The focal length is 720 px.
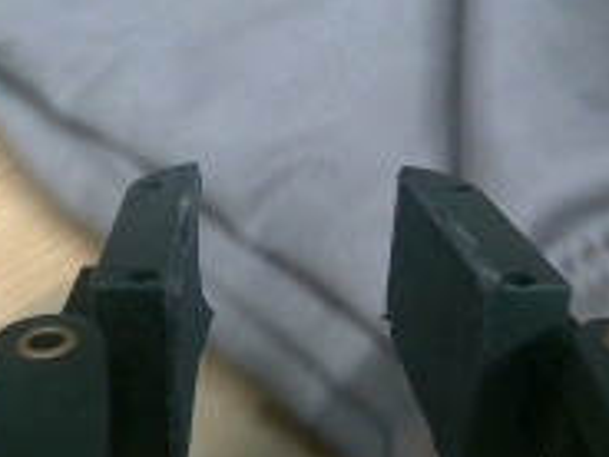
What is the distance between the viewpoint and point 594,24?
0.201 meters

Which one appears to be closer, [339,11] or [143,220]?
[143,220]

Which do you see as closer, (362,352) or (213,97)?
(362,352)

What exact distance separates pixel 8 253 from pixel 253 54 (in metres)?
0.078

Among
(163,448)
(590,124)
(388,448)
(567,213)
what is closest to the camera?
(163,448)

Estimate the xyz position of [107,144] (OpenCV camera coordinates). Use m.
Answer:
(-0.045, -0.019, 0.158)

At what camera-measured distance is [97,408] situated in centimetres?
6.1

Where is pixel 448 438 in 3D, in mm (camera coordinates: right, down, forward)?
(16, 24, 84)

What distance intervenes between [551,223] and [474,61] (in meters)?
0.052

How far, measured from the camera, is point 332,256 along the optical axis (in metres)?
0.142

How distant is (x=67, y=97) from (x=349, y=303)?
0.272 ft

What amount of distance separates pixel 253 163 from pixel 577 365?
0.323 feet

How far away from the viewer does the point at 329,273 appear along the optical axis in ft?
0.458

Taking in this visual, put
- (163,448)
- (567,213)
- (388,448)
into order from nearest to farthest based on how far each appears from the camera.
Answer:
(163,448) → (388,448) → (567,213)

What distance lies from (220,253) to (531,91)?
0.090 meters

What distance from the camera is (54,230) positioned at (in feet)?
0.479

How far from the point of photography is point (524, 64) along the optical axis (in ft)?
0.612

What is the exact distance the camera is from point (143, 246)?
0.081 m

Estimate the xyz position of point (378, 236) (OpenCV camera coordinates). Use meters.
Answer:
(0.015, 0.002, 0.149)

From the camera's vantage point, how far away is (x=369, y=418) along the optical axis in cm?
12.8

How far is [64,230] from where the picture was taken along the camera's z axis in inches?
5.77

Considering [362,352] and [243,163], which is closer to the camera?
[362,352]
